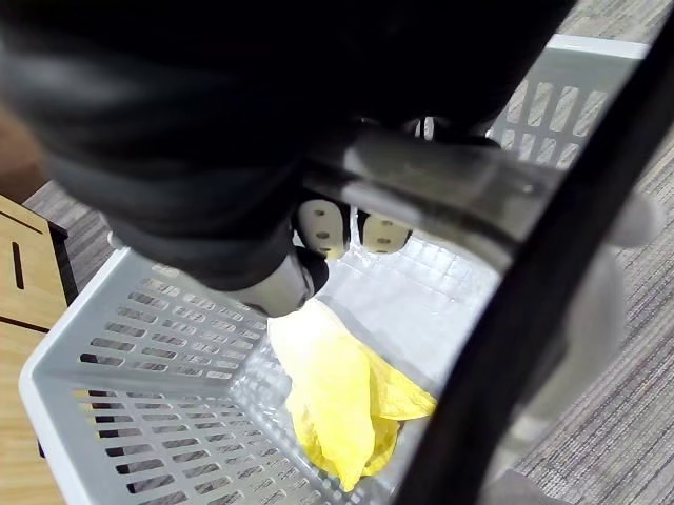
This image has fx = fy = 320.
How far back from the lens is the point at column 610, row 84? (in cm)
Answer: 17.3cm
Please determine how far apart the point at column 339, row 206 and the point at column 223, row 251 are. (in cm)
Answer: 3.5cm
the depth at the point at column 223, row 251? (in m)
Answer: 0.075m
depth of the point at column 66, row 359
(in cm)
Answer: 23.4cm
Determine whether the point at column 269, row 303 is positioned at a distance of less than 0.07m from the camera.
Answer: no
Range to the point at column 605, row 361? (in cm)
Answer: 6.9cm
